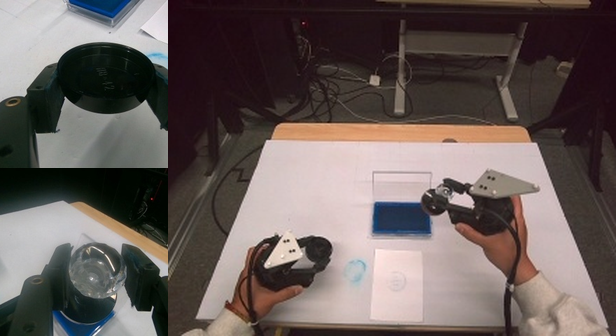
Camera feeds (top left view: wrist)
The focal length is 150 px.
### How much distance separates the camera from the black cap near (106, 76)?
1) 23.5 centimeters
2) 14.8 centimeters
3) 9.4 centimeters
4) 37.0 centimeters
3)

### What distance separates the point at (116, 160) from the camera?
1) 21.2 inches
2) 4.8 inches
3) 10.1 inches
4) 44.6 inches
2)

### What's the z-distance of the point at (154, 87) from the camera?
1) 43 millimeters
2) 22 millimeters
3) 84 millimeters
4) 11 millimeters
3)

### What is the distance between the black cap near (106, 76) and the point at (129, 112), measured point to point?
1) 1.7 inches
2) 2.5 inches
2)

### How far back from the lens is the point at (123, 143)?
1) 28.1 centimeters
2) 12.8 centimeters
2)

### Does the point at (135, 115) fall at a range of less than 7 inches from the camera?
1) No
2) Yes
2)

